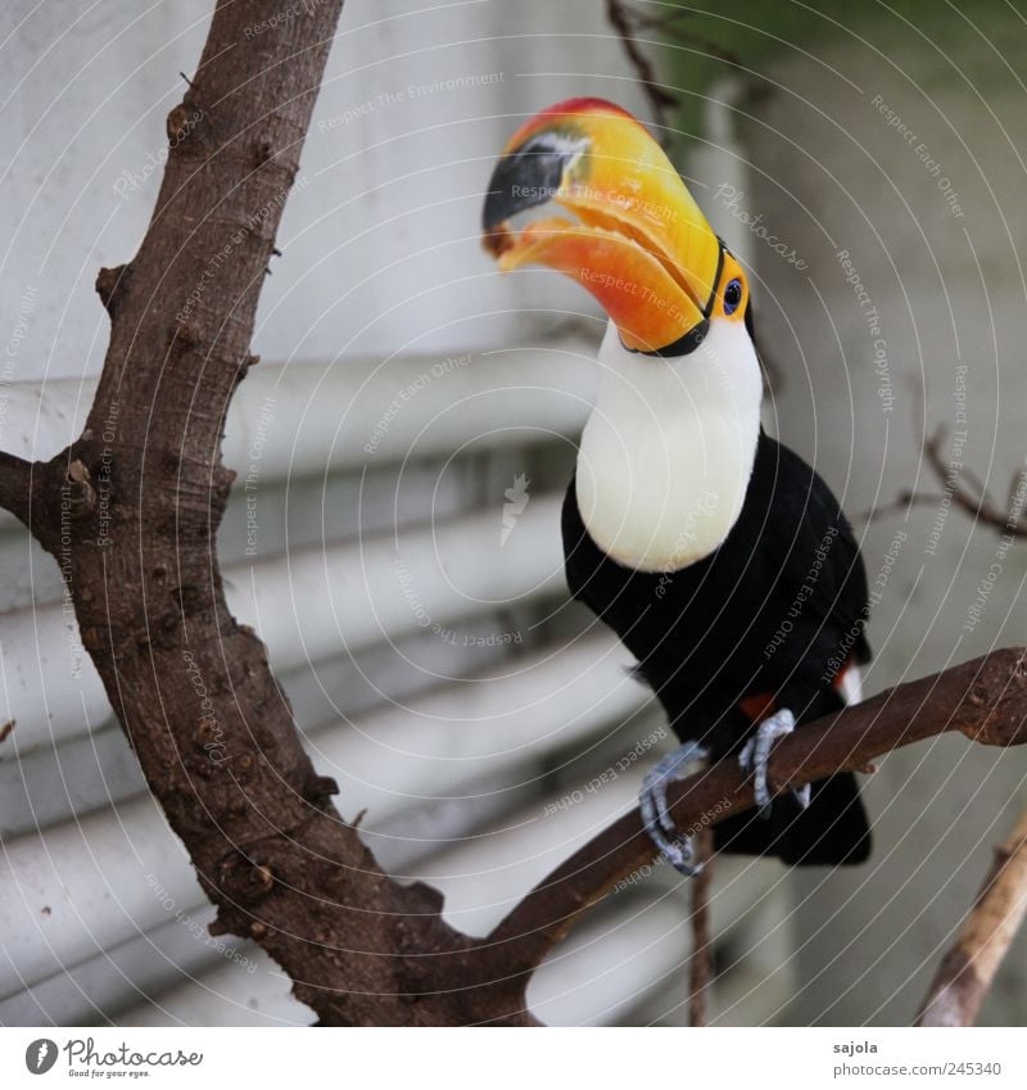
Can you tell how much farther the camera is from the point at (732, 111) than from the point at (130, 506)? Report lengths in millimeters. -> Close to 137 millimetres.
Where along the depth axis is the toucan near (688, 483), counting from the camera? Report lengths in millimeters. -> The camera is 818 millimetres from the toucan near (688, 483).
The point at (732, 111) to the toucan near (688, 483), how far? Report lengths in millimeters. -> About 204 millimetres, straight-line.
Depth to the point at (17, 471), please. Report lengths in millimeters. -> Roughly 735 millimetres from the viewpoint.
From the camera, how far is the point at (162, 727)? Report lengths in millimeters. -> 742 millimetres.
